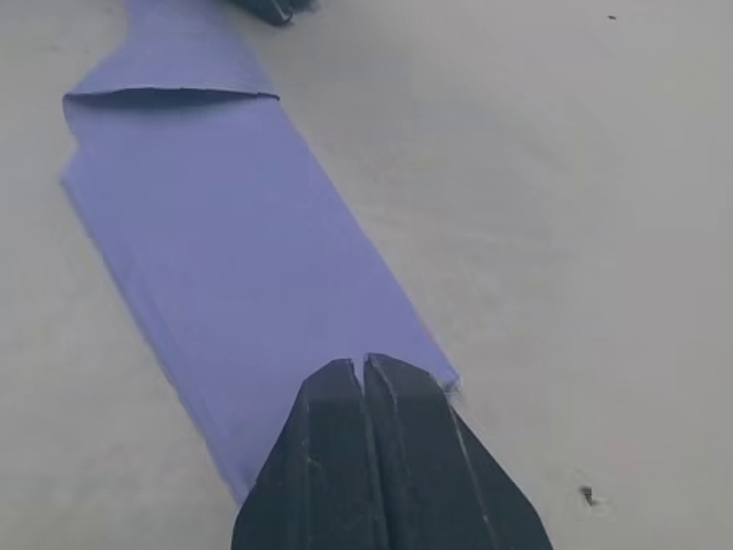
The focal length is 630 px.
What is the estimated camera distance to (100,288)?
110 millimetres

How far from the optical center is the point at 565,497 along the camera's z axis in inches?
4.19

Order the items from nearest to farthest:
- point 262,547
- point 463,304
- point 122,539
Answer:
point 262,547, point 122,539, point 463,304

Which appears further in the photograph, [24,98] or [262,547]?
[24,98]

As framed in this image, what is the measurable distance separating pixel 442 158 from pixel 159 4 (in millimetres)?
83

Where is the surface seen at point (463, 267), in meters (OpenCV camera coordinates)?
(0.020, -0.001, 0.133)

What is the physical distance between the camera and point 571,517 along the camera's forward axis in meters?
0.10

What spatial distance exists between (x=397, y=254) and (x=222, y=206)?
1.45 inches

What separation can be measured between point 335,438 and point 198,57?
10.9 centimetres

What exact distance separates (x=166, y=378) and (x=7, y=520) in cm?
3.1

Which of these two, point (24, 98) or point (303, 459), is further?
point (24, 98)

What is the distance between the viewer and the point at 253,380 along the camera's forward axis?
9.8cm

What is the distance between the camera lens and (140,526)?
0.09 metres

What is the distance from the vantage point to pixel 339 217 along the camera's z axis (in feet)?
0.43

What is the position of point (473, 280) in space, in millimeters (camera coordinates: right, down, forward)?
(22, 1, 132)

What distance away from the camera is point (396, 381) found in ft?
0.26

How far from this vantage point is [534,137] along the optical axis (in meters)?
0.16

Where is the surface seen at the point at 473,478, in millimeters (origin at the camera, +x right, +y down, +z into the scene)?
(11, 22, 67)

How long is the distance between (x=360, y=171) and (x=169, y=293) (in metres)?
0.06

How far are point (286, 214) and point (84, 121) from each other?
4.9 cm

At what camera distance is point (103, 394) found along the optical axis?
9.8cm

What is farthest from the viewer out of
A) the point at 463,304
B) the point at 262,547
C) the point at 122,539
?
the point at 463,304

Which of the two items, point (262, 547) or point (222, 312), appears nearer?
point (262, 547)
